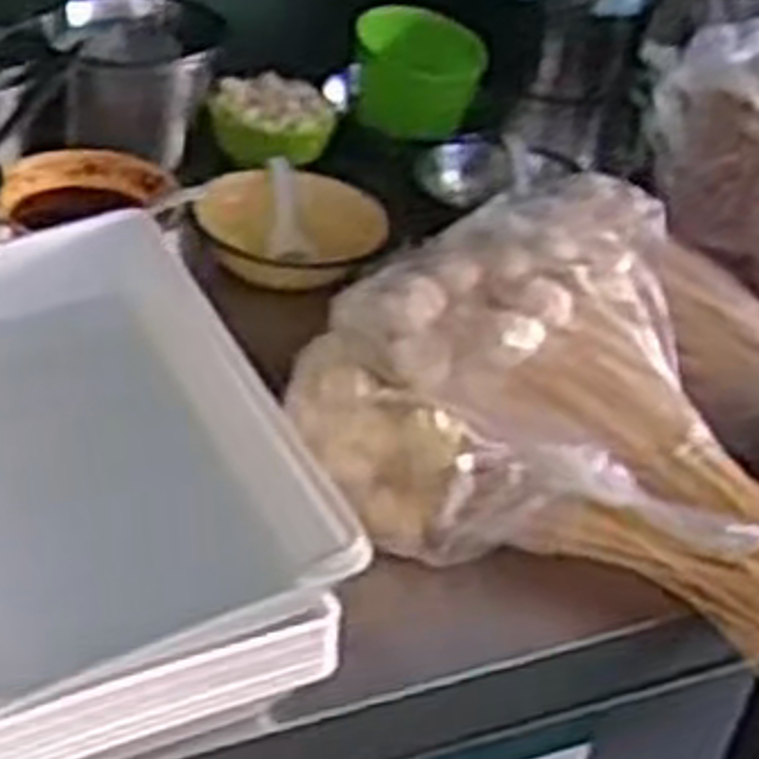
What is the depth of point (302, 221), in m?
1.216
